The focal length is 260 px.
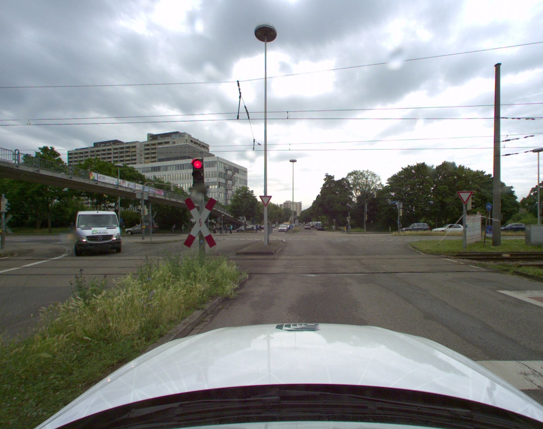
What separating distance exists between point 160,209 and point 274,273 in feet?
205

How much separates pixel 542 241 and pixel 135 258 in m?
22.1

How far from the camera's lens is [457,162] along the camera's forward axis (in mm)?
50086

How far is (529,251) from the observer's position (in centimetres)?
1325

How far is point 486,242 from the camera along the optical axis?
16225mm

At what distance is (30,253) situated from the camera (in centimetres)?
1593

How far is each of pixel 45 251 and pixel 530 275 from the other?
23081mm

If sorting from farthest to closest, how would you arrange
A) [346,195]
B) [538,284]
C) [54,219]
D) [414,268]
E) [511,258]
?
1. [54,219]
2. [346,195]
3. [511,258]
4. [414,268]
5. [538,284]

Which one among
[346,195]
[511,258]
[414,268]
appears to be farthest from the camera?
[346,195]

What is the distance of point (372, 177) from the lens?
65.3 meters

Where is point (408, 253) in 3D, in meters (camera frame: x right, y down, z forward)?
(7.07, 1.99, 12.89)

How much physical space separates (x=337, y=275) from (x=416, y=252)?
26.5 feet

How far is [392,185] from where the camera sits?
5292 cm

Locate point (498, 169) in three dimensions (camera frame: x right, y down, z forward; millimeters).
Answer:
(13617, -2673, 14766)

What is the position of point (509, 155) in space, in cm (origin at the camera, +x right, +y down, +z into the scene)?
(1389, -342, 1436)

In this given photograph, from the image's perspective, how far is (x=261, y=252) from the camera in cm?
1386

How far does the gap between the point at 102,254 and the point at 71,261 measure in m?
2.77

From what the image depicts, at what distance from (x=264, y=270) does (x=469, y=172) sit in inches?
2360

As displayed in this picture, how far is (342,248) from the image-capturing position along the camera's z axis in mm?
15324

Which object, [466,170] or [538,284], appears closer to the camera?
[538,284]

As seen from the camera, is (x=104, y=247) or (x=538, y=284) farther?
(x=104, y=247)

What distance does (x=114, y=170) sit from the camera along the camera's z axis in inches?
2216

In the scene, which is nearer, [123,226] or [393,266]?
[393,266]
